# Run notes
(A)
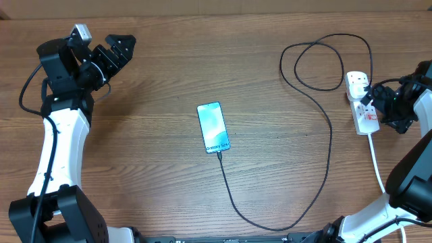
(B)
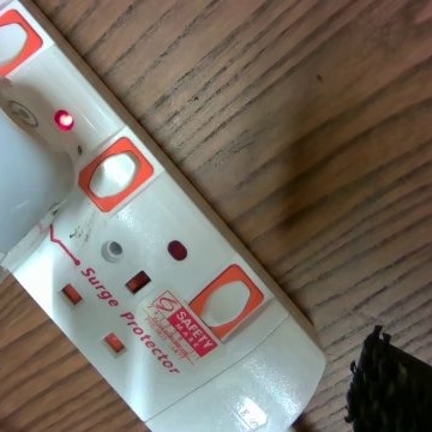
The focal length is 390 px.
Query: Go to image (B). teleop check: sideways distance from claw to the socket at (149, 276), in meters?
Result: Should be 0.007 m to the left.
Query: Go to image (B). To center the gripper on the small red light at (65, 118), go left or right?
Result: My answer: left.
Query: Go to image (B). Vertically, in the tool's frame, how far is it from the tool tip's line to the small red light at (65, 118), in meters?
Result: Should be 0.048 m up.
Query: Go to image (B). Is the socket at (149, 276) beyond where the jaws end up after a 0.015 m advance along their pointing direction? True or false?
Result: true
